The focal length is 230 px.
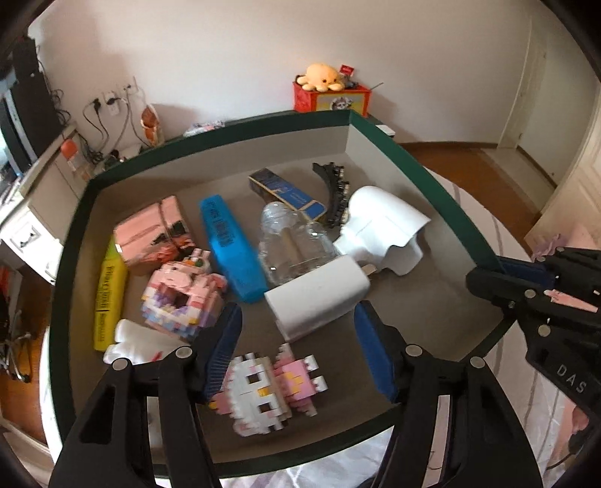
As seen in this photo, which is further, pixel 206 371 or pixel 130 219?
pixel 130 219

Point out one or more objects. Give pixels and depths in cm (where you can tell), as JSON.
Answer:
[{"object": "blue case", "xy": [229, 248], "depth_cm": 14.9}, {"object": "yellow highlighter", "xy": [107, 297], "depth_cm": 12.8}, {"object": "pink block toy", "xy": [180, 297], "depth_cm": 12.7}, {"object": "clear bottle", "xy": [297, 244]}, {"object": "white charger plug", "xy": [319, 297], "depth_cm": 10.7}, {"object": "green-rimmed box", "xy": [413, 165], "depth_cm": 15.2}]

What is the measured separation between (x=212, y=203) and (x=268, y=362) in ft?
0.43

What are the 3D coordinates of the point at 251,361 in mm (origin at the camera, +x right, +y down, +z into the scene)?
(-21, 55, 100)

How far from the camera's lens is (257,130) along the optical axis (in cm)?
19.2

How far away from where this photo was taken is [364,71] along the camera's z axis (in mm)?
959

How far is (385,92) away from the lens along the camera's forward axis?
3.609ft

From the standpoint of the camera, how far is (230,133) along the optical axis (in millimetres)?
186

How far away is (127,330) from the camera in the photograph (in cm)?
8.3

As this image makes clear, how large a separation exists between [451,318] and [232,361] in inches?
5.77

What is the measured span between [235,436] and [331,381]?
0.06m

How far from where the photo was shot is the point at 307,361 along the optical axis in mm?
103

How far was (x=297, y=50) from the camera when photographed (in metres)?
0.79

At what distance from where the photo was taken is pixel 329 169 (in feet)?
0.68

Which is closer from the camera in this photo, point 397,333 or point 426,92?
point 397,333

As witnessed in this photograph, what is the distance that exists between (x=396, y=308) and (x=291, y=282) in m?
0.08

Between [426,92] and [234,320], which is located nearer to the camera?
[234,320]

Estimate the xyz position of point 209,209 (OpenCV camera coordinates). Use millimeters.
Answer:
(-68, -30, 176)
